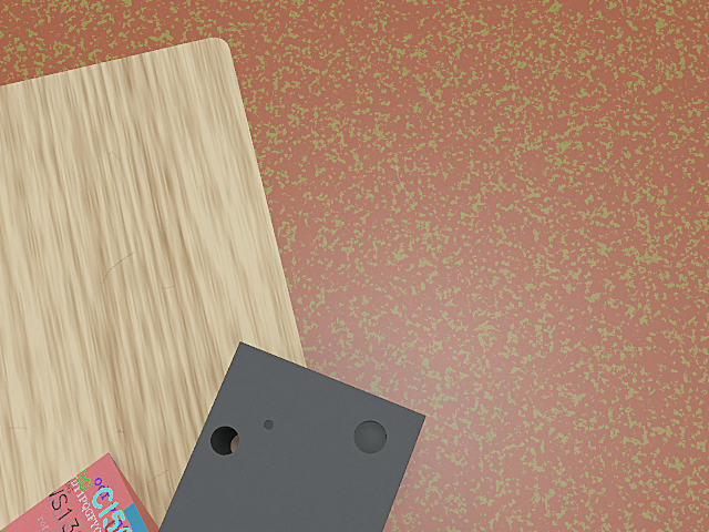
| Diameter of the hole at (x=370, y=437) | 0.6 inches |
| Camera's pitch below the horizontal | 77° |
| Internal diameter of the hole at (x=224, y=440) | 0.5 inches |
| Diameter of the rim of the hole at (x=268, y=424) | 0.2 inches |
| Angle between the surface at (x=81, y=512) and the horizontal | 28° |
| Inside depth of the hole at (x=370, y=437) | 0.3 inches |
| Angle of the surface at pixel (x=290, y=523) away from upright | 90° |
